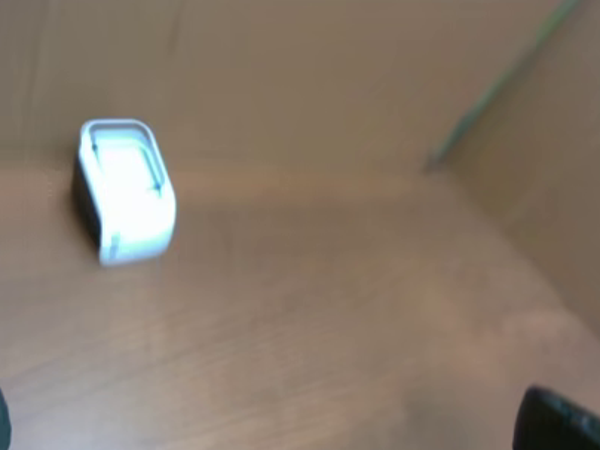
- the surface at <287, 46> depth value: 65.0 centimeters.
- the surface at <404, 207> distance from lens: 92.0 centimeters.
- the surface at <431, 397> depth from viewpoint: 61.2 centimeters.
